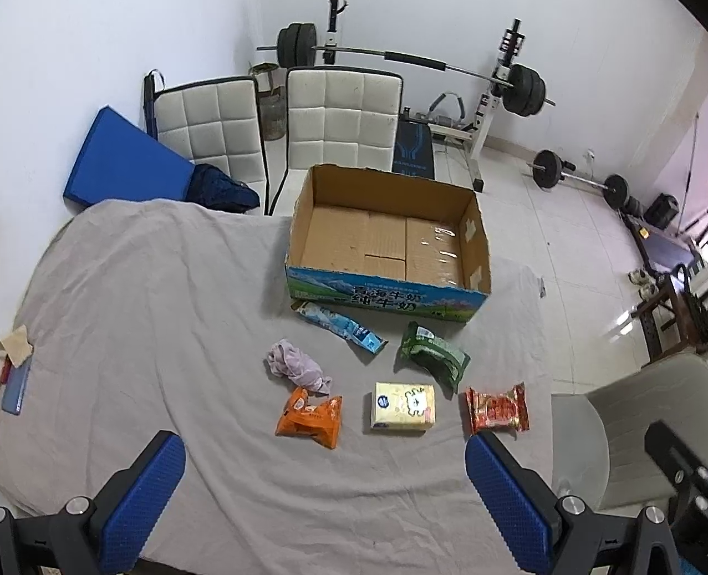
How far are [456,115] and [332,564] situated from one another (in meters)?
2.405

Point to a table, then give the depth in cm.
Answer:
[112,310], 53.8 cm

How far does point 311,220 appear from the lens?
67.6 cm

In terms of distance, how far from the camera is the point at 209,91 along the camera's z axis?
2.953 feet

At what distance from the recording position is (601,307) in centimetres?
161.4

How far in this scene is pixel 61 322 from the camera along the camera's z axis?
50.4cm

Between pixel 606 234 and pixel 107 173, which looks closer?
pixel 107 173

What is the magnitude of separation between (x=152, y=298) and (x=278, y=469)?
0.393m

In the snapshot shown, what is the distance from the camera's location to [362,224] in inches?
26.96

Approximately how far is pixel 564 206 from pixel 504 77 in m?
1.015

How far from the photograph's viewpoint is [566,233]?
1.899 metres

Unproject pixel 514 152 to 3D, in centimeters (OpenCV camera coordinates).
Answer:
(124.9, -107.7, 228.1)

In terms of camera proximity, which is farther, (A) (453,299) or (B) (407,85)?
(B) (407,85)

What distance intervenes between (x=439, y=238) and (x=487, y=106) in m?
1.617

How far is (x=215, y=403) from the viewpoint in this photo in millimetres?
489

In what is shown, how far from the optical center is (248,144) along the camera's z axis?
106.0 cm

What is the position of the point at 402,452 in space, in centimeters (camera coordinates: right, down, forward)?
(8.1, 25.7, 48.7)
